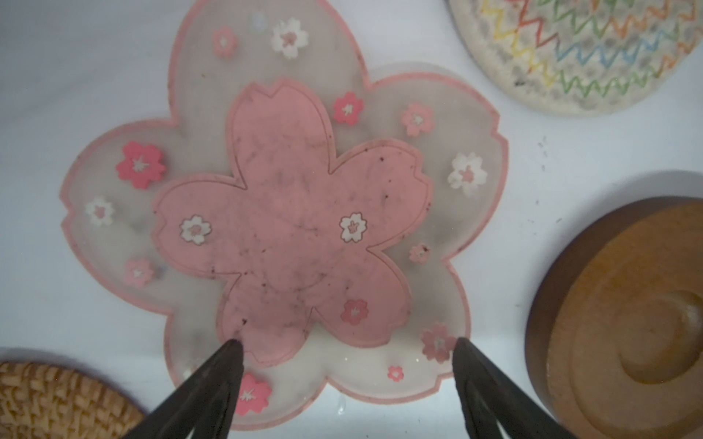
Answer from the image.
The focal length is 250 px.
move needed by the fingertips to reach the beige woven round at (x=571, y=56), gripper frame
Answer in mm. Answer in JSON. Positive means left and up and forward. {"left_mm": -81, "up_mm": 95, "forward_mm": 40}
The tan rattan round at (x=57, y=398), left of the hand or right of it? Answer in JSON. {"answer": "left"}
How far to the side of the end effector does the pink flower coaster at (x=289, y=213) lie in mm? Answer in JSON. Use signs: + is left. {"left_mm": 21}
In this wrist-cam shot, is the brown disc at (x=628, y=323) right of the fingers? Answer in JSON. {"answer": true}
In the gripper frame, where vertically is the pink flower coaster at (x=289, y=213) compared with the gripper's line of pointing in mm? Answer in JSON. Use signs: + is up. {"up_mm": 45}
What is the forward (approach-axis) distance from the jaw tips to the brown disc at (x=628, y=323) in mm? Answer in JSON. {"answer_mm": 11}
